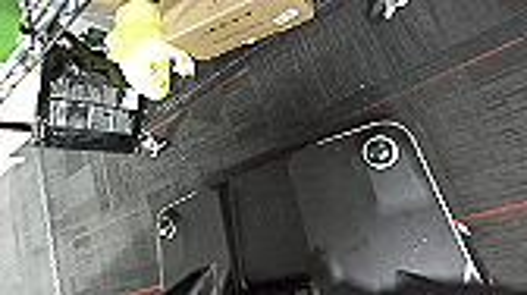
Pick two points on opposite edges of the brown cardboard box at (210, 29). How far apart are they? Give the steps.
True size ≈ 28.8 cm
Endpoints: (161, 29), (287, 29)
Size in pixels = 287 - 161 = 126 px
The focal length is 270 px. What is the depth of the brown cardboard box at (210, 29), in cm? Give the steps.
Distance = focal length × true size / size in pixels = 270 × 28.8 / 126 = 61.7 cm
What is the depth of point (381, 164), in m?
0.45
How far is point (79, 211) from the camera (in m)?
1.38
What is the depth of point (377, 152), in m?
0.46
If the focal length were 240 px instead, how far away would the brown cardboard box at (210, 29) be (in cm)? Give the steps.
Distance = focal length × true size / size in pixels = 240 × 28.8 / 126 = 54.9 cm
